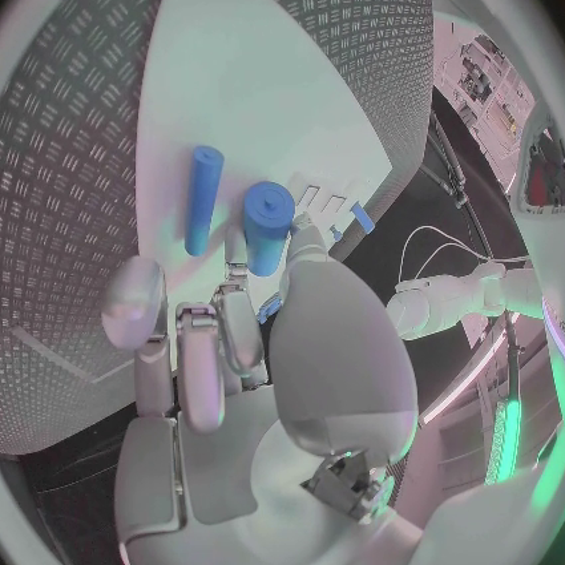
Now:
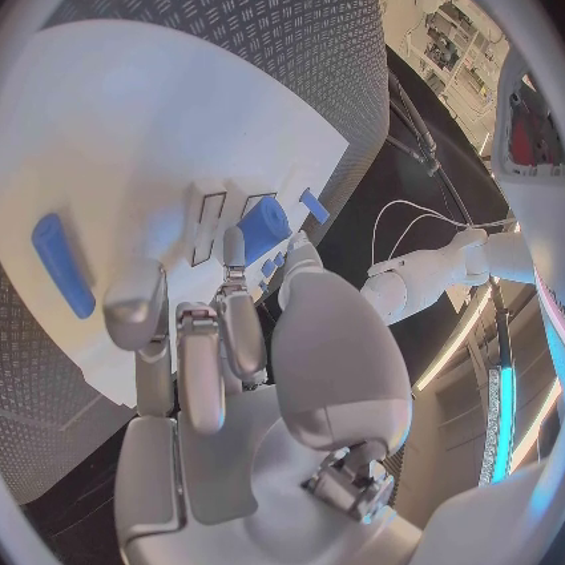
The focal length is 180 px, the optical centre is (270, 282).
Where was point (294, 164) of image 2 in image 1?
[356, 177]
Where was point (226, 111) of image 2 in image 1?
[334, 125]
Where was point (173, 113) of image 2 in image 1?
[309, 114]
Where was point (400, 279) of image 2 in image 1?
[424, 299]
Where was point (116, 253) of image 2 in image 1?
[233, 206]
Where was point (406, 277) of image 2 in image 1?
[429, 297]
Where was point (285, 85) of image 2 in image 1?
[367, 115]
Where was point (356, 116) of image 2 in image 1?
[403, 145]
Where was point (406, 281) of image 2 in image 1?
[429, 301]
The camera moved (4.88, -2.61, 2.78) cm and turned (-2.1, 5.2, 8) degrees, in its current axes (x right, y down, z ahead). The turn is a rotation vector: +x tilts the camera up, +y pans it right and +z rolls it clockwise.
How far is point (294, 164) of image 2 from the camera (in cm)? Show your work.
Match in image 1: (356, 177)
Lens distortion: too large to triangulate
Depth by eye ≈ 17.3 cm
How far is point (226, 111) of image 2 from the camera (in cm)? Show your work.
Match in image 1: (334, 125)
Lens distortion: too large to triangulate
Depth by eye ≈ 8.2 cm
